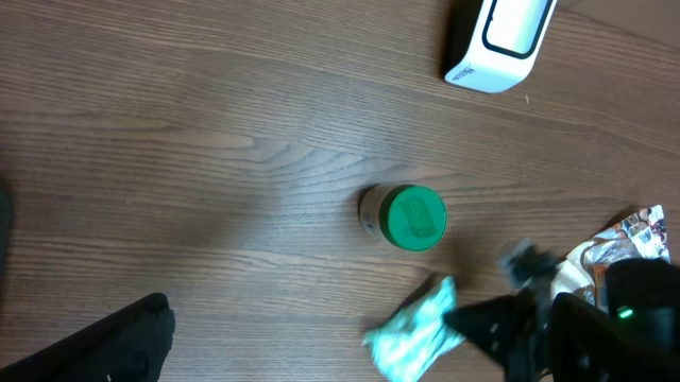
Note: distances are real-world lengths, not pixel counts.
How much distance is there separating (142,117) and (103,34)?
3.39 inches

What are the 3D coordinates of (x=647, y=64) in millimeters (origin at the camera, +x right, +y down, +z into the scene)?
(480, -200, 536)

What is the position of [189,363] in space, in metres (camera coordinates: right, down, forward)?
(-0.161, 0.183, 0.364)

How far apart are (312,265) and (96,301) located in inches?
8.65

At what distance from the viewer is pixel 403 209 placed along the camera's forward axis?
0.34 m

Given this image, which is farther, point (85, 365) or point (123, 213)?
point (123, 213)

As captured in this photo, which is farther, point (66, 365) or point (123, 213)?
point (123, 213)

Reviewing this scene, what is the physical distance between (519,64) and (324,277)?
332 mm

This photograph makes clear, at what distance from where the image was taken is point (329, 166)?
40.0 cm

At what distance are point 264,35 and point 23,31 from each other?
21.8cm

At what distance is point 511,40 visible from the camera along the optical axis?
1.252 feet

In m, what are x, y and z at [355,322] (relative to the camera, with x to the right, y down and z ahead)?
(0.017, 0.157, 0.414)

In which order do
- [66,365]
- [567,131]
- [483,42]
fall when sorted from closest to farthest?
1. [66,365]
2. [483,42]
3. [567,131]

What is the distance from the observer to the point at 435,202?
344mm

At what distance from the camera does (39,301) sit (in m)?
0.33

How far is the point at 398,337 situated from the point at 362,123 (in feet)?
0.85

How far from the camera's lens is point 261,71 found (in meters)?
0.38

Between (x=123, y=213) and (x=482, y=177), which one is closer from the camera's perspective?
(x=123, y=213)

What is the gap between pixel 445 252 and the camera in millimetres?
445

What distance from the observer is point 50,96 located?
32.3cm

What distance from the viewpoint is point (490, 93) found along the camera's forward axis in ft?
1.50

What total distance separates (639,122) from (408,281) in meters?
0.45

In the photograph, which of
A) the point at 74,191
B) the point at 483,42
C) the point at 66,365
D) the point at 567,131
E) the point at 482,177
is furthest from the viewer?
the point at 567,131
